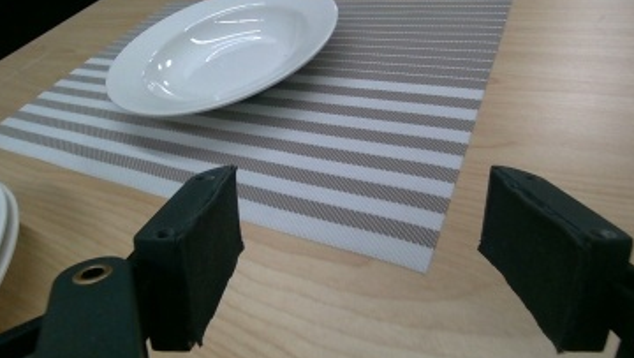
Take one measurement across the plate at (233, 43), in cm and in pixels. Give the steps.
Actual size: about 20.3 cm
Opposite edges: (108, 88), (337, 11)
Size in pixels = sqrt((337 - 108)^2 + (88 - 11)^2) = 242 px
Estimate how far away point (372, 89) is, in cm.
30.3
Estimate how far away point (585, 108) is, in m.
0.24
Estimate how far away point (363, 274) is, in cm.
19.8
